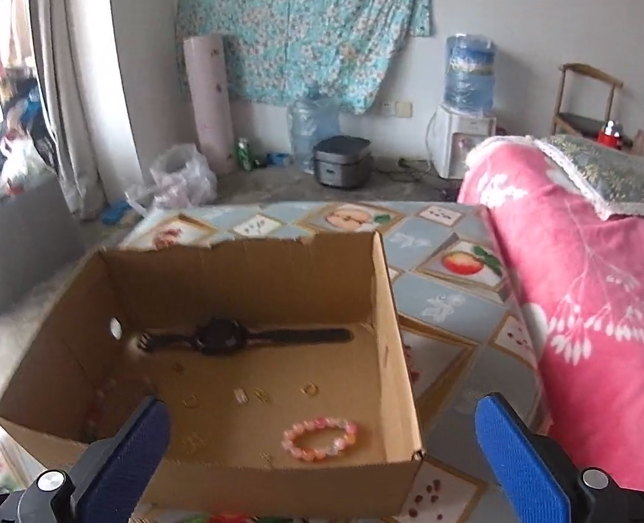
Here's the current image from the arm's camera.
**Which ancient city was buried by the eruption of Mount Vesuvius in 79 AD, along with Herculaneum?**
Pompeii was buried by that eruption.

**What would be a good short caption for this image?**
Gripper reaching toward a box of trinkets

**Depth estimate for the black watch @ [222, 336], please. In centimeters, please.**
About 37.8 centimeters.

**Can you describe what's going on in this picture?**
Two blue-padded gripper fingers are in front of an open cardboard box holding a watch and some small jewellery, on a fruit-patterned table covering in a lived-in room.

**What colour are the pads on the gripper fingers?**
Bright blue

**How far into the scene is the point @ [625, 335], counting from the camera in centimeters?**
30.9 centimeters.

